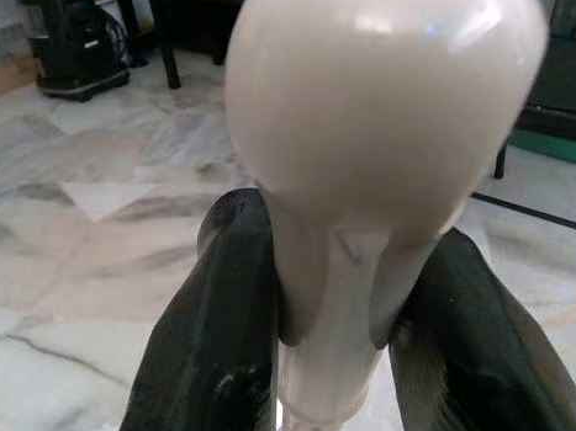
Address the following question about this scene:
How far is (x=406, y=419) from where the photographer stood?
0.256 ft

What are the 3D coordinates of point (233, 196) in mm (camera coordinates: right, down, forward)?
(-10, -4, 96)

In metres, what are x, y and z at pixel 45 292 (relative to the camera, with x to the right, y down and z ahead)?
(-0.510, 0.161, 1.069)

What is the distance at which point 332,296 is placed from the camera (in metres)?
0.070

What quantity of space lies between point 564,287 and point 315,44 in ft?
3.546

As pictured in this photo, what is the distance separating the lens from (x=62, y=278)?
3.595ft

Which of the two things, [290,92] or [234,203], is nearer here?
[290,92]

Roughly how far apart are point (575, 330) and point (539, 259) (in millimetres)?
180

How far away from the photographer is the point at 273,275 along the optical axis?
0.072 meters

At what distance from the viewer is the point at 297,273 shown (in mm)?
70

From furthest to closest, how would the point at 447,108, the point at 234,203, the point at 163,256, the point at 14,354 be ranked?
the point at 163,256 > the point at 14,354 > the point at 234,203 > the point at 447,108

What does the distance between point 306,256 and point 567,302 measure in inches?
41.21

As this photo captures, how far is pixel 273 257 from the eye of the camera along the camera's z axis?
0.075 m

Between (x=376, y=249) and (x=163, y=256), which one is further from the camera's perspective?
(x=163, y=256)

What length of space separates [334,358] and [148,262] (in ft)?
3.548

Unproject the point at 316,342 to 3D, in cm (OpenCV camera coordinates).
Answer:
(0.5, 2.0, 8.2)

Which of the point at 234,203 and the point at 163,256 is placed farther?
the point at 163,256

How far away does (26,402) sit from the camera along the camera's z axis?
0.875m

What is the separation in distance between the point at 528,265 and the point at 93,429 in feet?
2.842

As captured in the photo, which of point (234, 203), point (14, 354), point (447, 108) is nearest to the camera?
point (447, 108)

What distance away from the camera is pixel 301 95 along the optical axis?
0.060 meters

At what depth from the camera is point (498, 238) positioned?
110.3 centimetres
